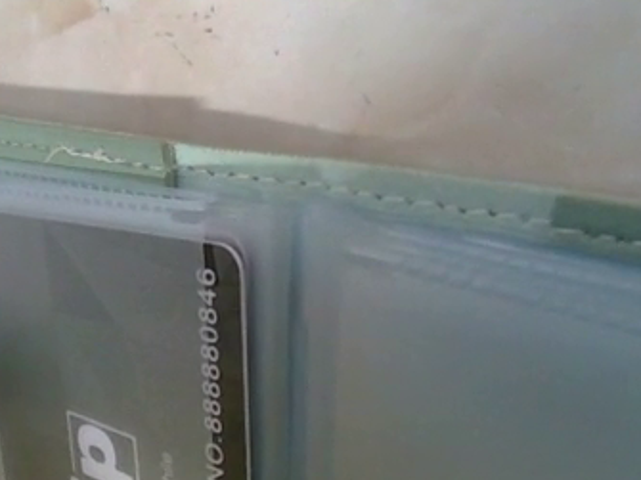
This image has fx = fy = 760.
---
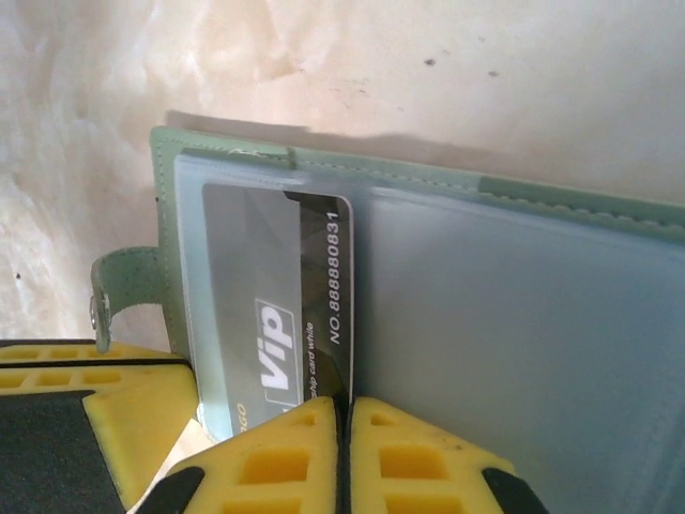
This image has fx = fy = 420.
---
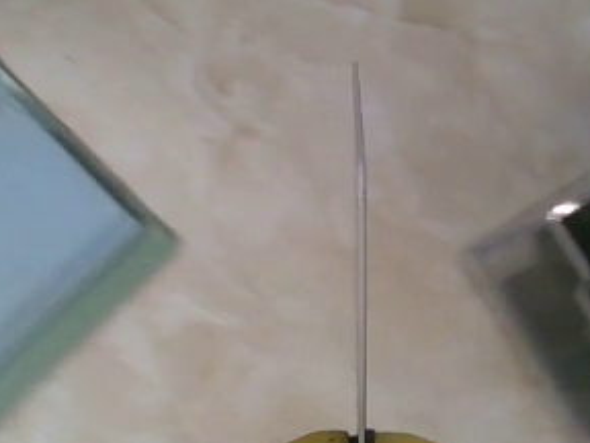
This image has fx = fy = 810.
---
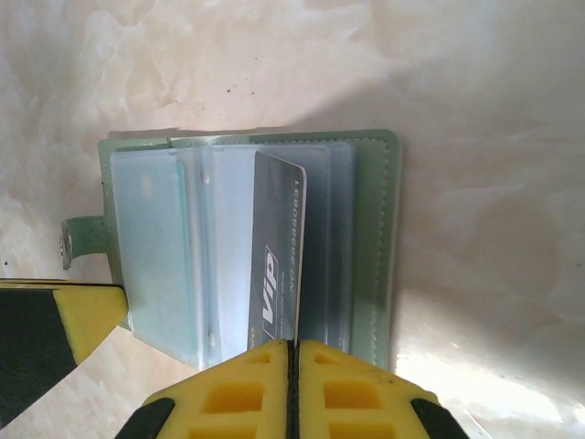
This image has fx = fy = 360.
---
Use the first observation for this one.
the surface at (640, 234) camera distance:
0.068 m.
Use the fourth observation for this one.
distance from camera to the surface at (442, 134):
0.099 m.
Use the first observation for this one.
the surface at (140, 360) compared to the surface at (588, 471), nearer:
The surface at (588, 471).
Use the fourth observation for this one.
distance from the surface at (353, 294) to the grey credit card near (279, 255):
0.028 m.
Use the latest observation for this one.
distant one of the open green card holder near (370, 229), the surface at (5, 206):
The surface at (5, 206).
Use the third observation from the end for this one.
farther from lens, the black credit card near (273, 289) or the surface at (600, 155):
The black credit card near (273, 289).
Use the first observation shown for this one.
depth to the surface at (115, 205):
0.095 m.
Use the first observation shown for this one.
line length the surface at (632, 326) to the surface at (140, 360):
0.058 m.
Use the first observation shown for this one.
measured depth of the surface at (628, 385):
0.067 m.
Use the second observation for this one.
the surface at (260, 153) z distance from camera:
0.104 m.
